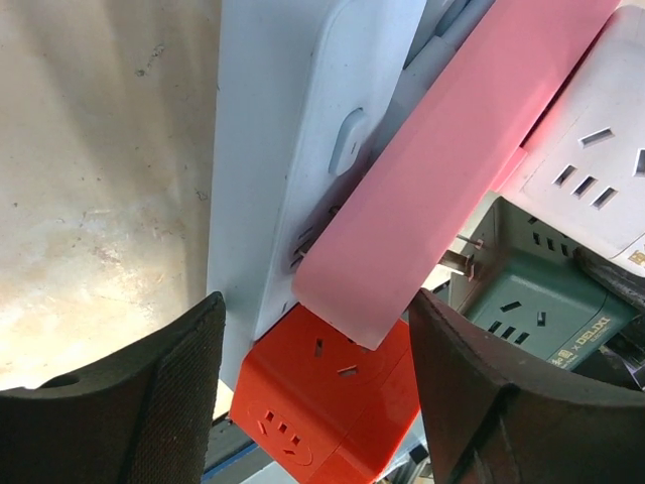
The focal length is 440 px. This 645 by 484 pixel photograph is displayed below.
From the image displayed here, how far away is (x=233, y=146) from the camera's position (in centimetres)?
11.1

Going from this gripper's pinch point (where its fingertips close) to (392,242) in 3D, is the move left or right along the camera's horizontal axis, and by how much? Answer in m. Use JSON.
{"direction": "right", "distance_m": 0.020}

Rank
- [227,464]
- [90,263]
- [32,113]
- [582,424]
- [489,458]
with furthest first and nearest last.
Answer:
[227,464]
[90,263]
[32,113]
[489,458]
[582,424]

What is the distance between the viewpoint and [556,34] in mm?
118

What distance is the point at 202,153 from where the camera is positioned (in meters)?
0.15

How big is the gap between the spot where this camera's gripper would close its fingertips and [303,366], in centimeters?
2.6

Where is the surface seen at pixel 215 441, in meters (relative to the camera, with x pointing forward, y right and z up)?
(0.298, -0.074, -0.137)

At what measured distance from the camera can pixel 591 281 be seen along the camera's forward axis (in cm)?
17.4

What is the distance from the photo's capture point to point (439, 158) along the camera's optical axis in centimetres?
12.0

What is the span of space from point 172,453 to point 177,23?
10.7cm

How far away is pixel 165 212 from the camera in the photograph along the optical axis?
0.15m

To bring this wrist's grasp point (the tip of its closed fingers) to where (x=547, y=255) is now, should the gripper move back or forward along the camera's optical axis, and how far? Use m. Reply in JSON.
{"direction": "forward", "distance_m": 0.029}

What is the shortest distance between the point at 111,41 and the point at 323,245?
77mm

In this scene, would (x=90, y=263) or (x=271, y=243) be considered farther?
(x=90, y=263)

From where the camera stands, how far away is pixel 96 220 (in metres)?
0.14

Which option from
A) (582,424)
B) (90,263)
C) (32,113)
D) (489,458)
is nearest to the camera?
(582,424)

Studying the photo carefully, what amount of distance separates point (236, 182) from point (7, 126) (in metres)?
0.06

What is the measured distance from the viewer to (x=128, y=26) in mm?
111

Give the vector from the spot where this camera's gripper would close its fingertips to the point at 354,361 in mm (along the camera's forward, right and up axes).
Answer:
(8, 12, -24)

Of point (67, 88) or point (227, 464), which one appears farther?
point (227, 464)

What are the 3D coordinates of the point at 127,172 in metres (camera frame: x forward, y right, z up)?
(0.137, -0.062, 0.022)

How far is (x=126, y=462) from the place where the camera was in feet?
0.22

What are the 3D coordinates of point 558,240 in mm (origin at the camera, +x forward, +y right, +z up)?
(188, 102, 1)

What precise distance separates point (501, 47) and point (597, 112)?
0.104 feet

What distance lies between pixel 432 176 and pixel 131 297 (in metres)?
0.12

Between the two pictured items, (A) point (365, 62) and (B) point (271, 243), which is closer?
(A) point (365, 62)

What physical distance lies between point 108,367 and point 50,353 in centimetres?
10.8
